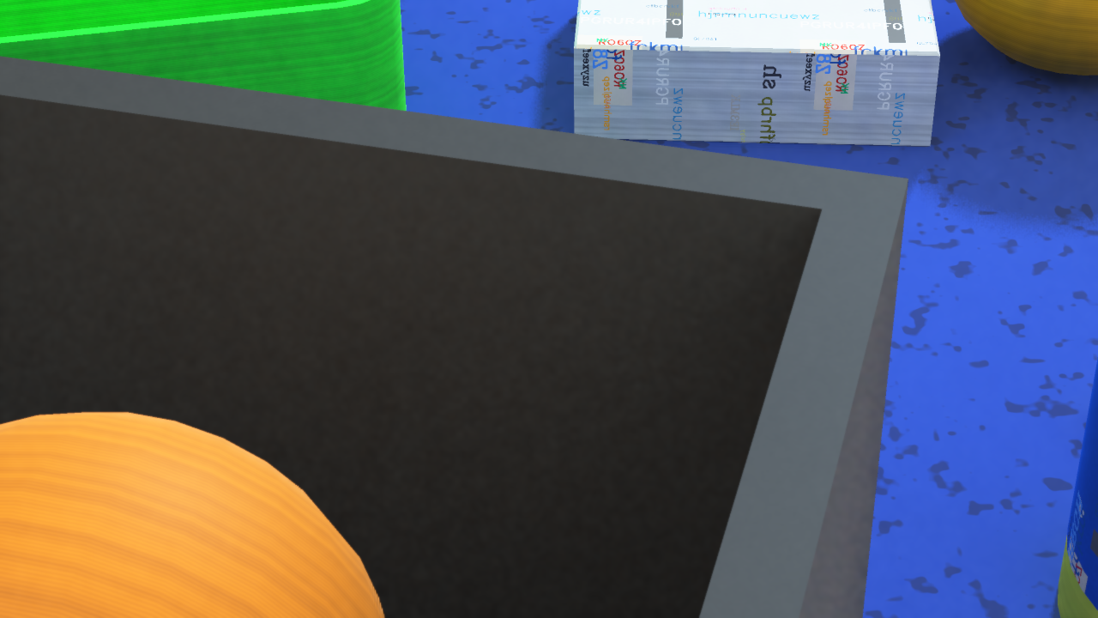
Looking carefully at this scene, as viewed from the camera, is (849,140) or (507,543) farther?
(849,140)

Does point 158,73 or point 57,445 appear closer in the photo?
point 57,445

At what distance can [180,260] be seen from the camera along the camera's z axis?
0.380m

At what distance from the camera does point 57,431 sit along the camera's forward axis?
0.291 metres

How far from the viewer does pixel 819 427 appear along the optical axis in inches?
11.71

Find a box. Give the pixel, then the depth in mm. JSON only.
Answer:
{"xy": [757, 71], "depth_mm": 564}

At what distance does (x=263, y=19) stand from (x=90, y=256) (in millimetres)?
134

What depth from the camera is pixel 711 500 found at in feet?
1.249

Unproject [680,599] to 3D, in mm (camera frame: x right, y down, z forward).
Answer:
(24, 52, 397)

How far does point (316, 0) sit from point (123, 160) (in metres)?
0.257

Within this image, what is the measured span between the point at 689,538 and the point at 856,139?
213 millimetres

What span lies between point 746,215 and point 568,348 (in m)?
0.043

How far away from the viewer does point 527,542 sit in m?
0.398

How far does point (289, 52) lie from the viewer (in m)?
0.512

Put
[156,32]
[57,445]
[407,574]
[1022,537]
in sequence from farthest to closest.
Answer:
1. [156,32]
2. [1022,537]
3. [407,574]
4. [57,445]

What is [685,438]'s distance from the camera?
0.374m

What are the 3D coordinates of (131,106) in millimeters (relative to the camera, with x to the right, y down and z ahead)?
(-69, -34, 366)

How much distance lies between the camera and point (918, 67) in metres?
0.560
